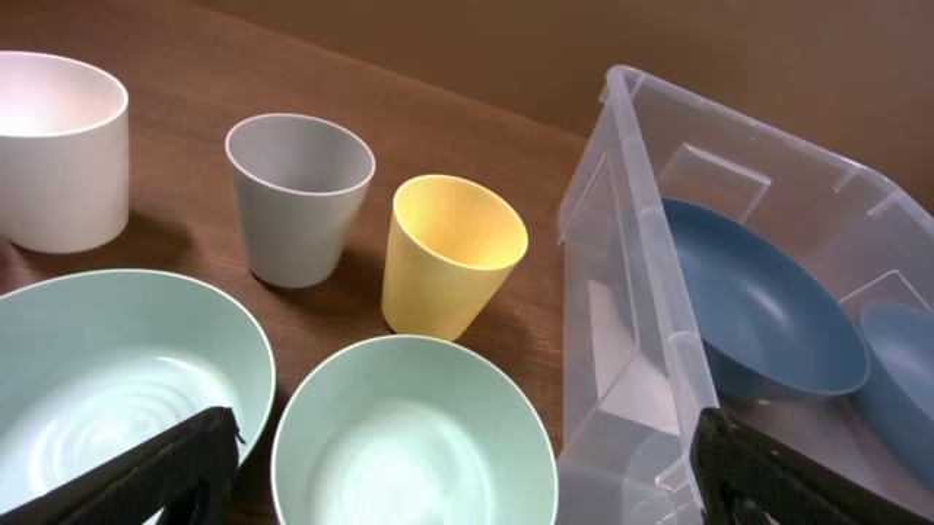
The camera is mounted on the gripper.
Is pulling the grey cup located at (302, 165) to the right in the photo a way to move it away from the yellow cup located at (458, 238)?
no
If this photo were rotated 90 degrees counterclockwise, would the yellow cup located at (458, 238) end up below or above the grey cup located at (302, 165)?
above
